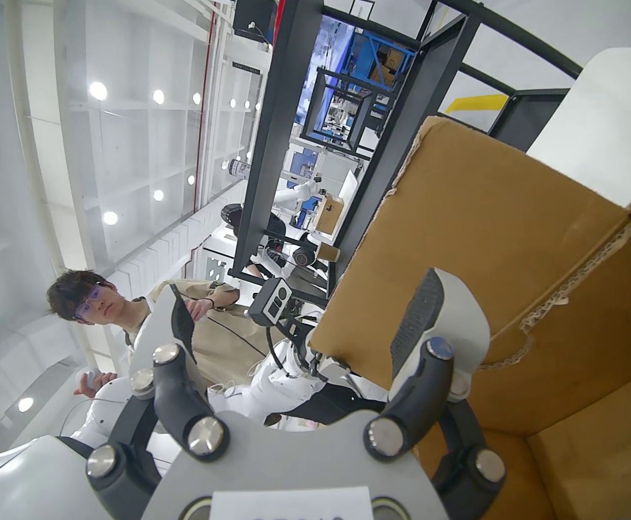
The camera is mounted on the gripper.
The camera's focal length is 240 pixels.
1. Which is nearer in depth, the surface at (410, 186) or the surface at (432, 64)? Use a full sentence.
Depth-wise, of the surface at (410, 186) and the surface at (432, 64), the nearer is the surface at (410, 186).
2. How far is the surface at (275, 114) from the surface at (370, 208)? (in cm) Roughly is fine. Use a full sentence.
The estimated distance from the surface at (370, 208) to the surface at (275, 114) is 34 centimeters.
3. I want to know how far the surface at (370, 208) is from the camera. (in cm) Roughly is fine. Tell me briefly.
The surface at (370, 208) is at a depth of 68 centimeters.
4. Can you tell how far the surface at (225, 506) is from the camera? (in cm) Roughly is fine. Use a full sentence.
Relative to the camera, the surface at (225, 506) sits at a depth of 4 centimeters.
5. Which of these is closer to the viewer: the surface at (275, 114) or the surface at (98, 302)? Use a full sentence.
Of the surface at (275, 114) and the surface at (98, 302), the lower depth value goes to the surface at (275, 114).
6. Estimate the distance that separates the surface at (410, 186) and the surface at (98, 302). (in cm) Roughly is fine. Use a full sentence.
From the surface at (410, 186) to the surface at (98, 302) it is 98 centimeters.
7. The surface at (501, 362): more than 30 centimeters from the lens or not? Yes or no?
No
